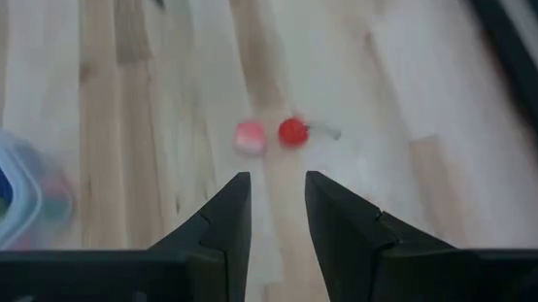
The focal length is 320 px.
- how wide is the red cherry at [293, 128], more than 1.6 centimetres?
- yes
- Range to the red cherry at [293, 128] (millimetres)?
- Depth: 274 millimetres.
